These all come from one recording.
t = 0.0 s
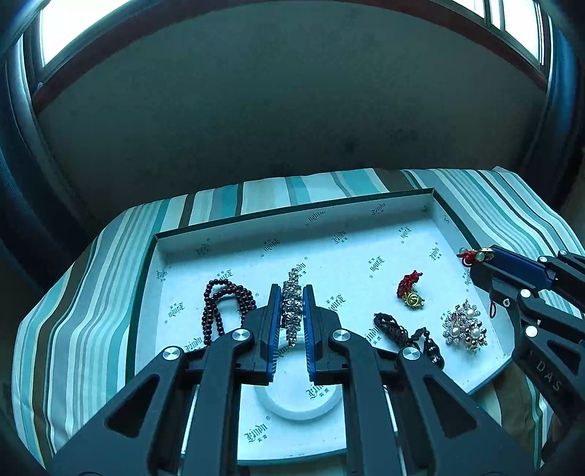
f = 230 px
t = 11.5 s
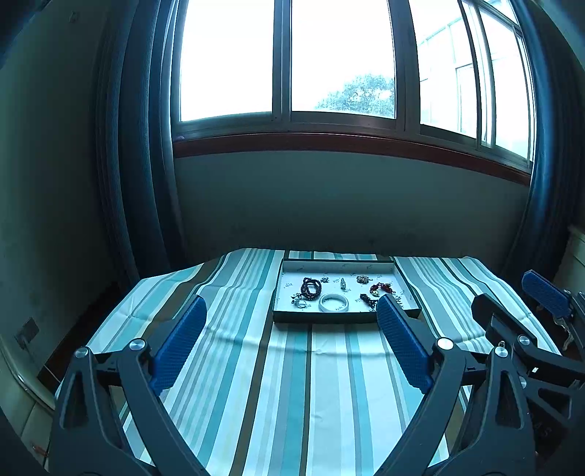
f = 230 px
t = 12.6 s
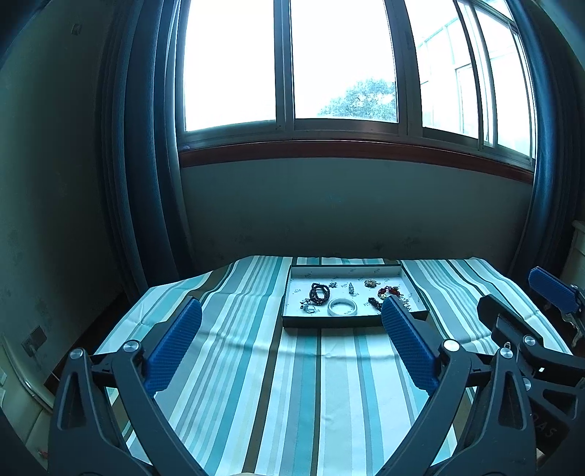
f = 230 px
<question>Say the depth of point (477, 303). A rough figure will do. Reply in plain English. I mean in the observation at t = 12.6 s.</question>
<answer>Its depth is about 17 in.</answer>
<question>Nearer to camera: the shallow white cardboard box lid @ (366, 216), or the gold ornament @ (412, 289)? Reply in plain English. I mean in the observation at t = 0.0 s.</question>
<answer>Pretty sure it's the gold ornament.</answer>
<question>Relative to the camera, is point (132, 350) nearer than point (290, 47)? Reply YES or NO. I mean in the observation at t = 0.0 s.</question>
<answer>YES</answer>
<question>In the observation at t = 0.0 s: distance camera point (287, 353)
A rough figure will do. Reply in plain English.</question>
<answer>Approximately 6 in.</answer>
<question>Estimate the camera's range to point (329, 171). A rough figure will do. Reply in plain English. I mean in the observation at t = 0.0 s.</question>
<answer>About 24 in from the camera.</answer>
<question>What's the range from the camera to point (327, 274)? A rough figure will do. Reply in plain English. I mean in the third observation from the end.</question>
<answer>About 8 in.</answer>
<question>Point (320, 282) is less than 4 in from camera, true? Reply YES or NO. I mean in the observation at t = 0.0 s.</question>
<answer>NO</answer>
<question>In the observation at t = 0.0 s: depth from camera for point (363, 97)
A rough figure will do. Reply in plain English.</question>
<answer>About 18 in.</answer>
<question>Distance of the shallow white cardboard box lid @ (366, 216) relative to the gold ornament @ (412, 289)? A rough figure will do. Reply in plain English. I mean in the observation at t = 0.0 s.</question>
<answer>I'd say 4 in.</answer>
